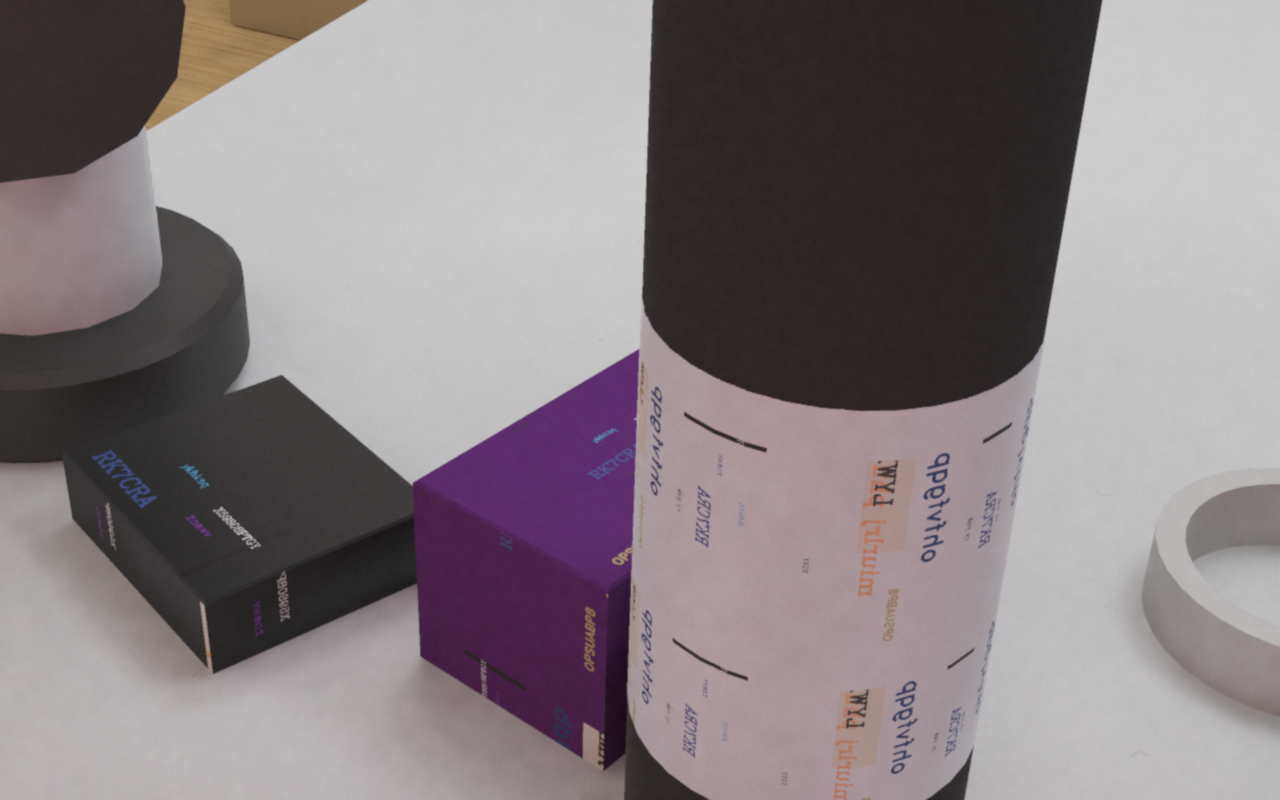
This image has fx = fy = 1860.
Compute the depth of the box located at column 246, row 519 in camera coordinates. Report lengths in cm.
Answer:
54.8 centimeters
Figure out whether the spot at pixel column 773, row 670 or the spot at pixel column 145, row 650 is nearer the camera.
Answer:
the spot at pixel column 773, row 670
Which is the far one, the spot at pixel column 318, row 788 or the spot at pixel column 994, row 170?
Answer:
the spot at pixel column 318, row 788
